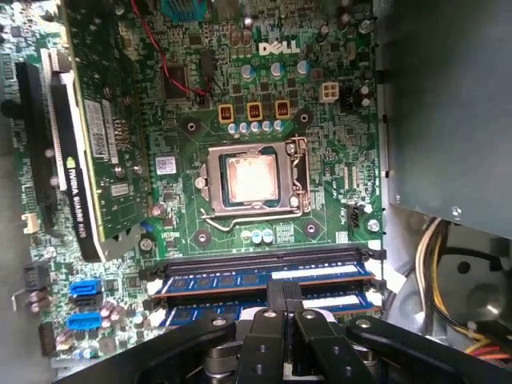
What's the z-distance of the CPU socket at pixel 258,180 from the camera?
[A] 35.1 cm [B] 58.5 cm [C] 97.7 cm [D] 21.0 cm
[D] 21.0 cm
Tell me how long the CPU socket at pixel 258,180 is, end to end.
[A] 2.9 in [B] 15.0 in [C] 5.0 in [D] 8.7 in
[A] 2.9 in
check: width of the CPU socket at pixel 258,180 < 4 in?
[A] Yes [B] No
[A] Yes
